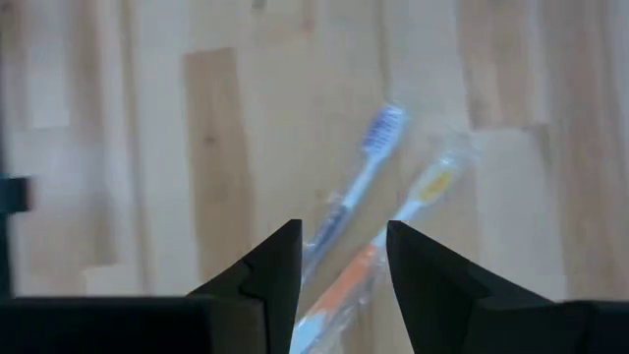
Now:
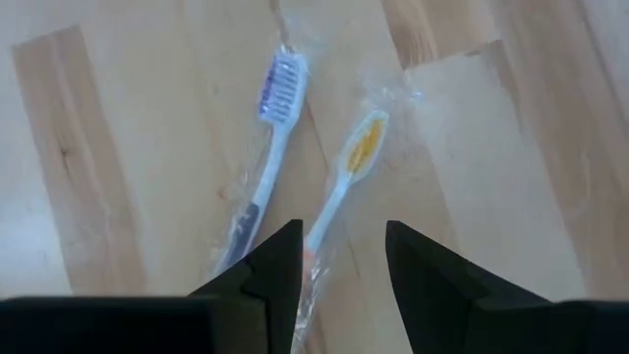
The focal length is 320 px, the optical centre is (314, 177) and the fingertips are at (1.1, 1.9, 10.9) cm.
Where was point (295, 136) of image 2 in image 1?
[384, 165]
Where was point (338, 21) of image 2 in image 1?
[432, 88]
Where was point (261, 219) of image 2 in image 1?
[348, 218]
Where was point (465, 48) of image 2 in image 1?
[520, 124]
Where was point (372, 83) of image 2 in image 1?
[448, 137]
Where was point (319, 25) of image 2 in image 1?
[418, 88]
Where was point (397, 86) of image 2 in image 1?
[465, 143]
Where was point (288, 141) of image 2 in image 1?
[378, 167]
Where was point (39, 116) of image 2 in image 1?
[194, 110]
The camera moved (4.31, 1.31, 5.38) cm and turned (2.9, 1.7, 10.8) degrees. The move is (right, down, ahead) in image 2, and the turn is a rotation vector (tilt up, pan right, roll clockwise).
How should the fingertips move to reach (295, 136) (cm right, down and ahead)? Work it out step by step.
Same point in image 1: (384, 165)
Lens distortion: small
With the camera's turn undone = (384, 165) rotated by (-2.9, -1.7, -10.8) degrees = (372, 169)
Parallax in x = 372 − 295 = 77 px
Pixels from centre = 372 − 314 = 58 px
Depth = (focal length × move right − pixels from centre × move ahead) ÷ parallax = (320 × 4.31 − 58 × 5.38) ÷ 77 = (1379.2 − 312.04) ÷ 77 = 1067.16 ÷ 77 = 13.9 cm
Right of the camera = (x − centre x) × depth ÷ focal length = (295 − 314) × 13.9 ÷ 320 = -0.8 cm
Down from the camera = (y − centre y) × depth ÷ focal length = (136 − 177) × 13.9 ÷ 320 = -1.8 cm
From the fingertips = (right, down, depth) − fingertips = (-0.8, -1.8, 13.9) − (1.1, 1.9, 10.9) = (-1.9, -3.7, 3.0) cm
Would the fingertips close on that exact spot? no
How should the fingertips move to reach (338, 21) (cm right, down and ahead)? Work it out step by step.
Same point in image 1: (432, 88)
Lens distortion: small
With the camera's turn undone = (432, 88) rotated by (-2.9, -1.7, -10.8) degrees = (403, 87)
Parallax in y = 87 − 21 = 66 px
Pixels from centre = 87 − 177 = -90 px
Depth = (focal length × move down − pixels from centre × move ahead) ÷ parallax = (320 × 1.31 − (-90) × 5.38) ÷ 66 = (419.2 − (-484.2)) ÷ 66 = 903.4 ÷ 66 = 13.7 cm
Right of the camera = (x − centre x) × depth ÷ focal length = (338 − 314) × 13.7 ÷ 320 = 1.0 cm
Down from the camera = (y − centre y) × depth ÷ focal length = (21 − 177) × 13.7 ÷ 320 = -6.7 cm
From the fingertips = (right, down, depth) − fingertips = (1.0, -6.7, 13.7) − (1.1, 1.9, 10.9) = (-0.1, -8.6, 2.8) cm
Would the fingertips close on that exact spot? no
